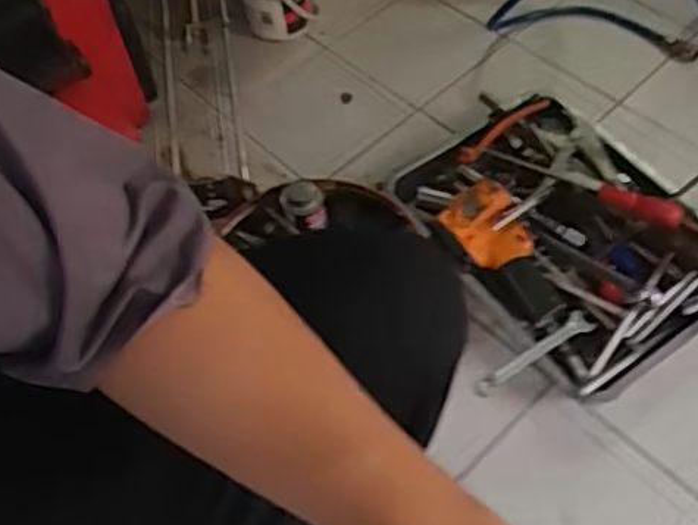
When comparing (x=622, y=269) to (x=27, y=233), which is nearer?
(x=27, y=233)

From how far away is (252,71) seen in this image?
48.25 inches

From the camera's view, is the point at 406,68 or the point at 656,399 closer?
the point at 656,399

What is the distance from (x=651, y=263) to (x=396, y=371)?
0.51 metres

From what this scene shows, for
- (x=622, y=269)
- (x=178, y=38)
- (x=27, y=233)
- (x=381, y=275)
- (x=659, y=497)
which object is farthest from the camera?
(x=178, y=38)

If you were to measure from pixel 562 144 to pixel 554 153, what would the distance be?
14 millimetres

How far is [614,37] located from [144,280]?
0.99 m

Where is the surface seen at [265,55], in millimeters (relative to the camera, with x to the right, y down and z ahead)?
(-125, -310, 1216)

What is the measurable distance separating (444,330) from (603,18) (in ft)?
2.83

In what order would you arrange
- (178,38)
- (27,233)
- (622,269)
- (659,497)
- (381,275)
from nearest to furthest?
(27,233) → (381,275) → (659,497) → (622,269) → (178,38)

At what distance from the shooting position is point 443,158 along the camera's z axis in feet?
3.39

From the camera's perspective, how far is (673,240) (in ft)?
2.94

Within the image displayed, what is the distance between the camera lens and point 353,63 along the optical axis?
1.18 metres

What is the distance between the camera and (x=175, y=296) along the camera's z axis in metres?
0.36

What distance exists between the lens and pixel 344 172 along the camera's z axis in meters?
1.09

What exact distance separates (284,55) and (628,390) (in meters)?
0.69

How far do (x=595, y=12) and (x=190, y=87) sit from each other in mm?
606

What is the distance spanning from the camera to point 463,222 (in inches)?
36.66

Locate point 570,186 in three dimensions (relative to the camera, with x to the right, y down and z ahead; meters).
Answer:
(0.258, -0.089, 0.945)

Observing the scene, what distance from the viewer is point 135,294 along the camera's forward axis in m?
0.36

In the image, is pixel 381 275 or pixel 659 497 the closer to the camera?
pixel 381 275

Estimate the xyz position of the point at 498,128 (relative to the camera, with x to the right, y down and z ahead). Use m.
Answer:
(0.190, -0.170, 1.030)

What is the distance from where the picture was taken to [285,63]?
3.960ft
